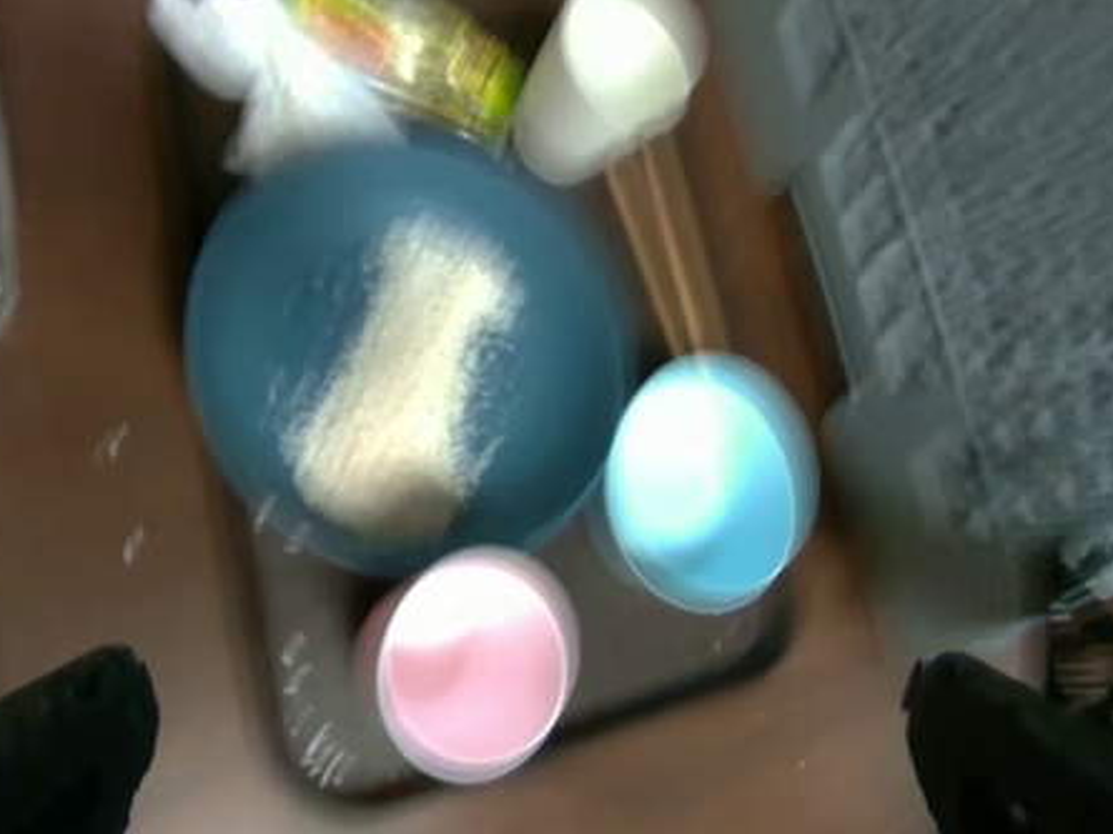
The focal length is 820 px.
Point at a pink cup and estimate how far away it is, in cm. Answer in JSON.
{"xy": [470, 634], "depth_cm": 37.9}
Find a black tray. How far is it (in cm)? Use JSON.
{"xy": [660, 654], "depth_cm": 43.2}
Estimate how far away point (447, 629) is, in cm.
38.1
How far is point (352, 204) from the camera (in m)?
0.392
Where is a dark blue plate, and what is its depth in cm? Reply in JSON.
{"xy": [292, 241], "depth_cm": 37.8}
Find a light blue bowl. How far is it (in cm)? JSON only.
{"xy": [710, 484], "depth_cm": 46.6}
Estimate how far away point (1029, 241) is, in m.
0.519
